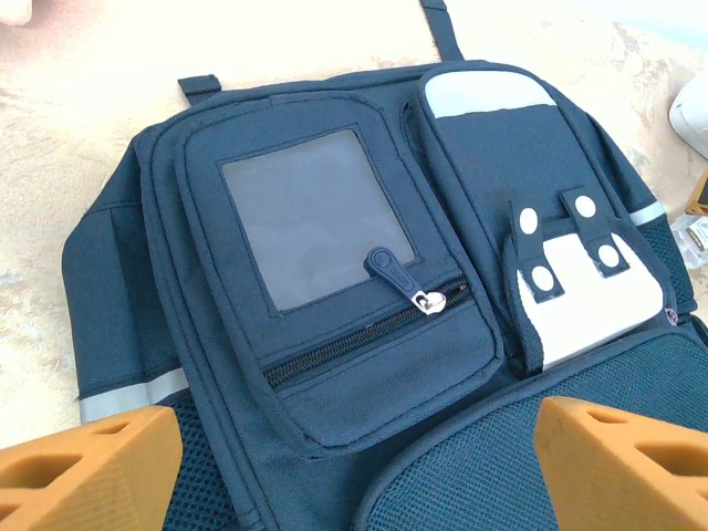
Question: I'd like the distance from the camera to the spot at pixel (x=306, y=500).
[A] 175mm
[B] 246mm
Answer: A

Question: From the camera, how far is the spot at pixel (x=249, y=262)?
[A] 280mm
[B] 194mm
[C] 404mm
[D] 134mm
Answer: B

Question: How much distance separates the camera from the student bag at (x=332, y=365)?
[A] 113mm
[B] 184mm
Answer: B

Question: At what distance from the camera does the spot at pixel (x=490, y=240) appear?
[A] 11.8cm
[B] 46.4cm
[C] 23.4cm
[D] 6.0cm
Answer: C

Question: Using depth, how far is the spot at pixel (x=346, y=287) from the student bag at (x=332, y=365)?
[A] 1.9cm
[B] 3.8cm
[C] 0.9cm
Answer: B

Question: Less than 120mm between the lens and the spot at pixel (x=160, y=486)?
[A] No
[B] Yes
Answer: B

